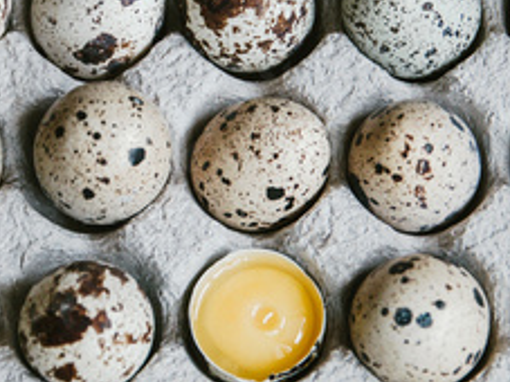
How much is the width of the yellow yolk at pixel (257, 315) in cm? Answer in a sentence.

The span of the yellow yolk at pixel (257, 315) from edge to edge is 2.3 centimetres.

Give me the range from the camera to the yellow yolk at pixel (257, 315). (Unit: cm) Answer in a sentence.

The scene depth at the yellow yolk at pixel (257, 315) is 23.0 centimetres.

